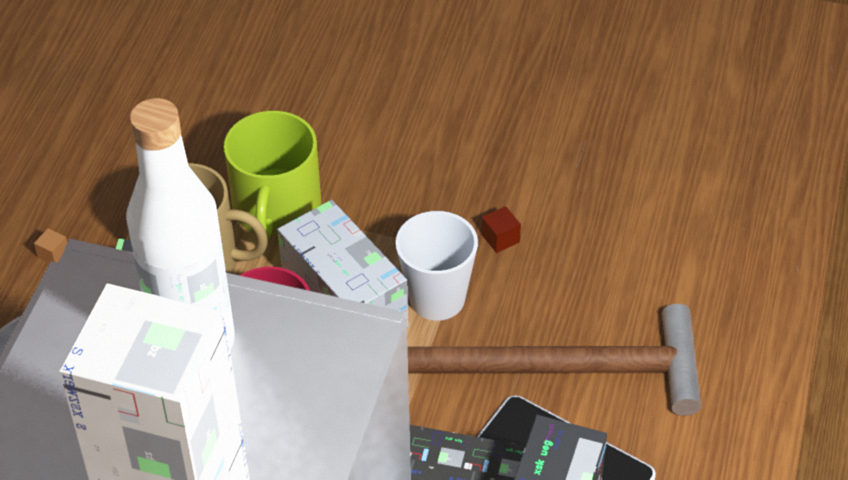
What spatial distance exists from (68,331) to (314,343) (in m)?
0.181

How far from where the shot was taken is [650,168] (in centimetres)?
187.6

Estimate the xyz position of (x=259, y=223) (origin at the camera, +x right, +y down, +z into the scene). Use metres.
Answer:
(-0.156, -0.016, 1.731)

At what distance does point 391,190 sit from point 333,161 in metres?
0.073

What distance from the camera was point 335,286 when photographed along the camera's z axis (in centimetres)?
168.3

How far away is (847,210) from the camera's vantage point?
2968 millimetres

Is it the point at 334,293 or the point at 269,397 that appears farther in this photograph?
the point at 334,293

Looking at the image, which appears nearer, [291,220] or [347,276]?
[347,276]

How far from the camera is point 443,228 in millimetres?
1737

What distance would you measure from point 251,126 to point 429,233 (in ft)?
0.722

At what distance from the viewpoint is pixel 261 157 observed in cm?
185.6

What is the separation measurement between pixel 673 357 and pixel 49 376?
24.74 inches

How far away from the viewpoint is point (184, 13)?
2.033 meters

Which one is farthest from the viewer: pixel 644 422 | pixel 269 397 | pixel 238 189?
pixel 238 189

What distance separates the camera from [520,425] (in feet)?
5.451

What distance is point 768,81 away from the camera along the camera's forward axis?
195.5 cm

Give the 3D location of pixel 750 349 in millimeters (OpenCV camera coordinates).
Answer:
(308, 103, 1725)
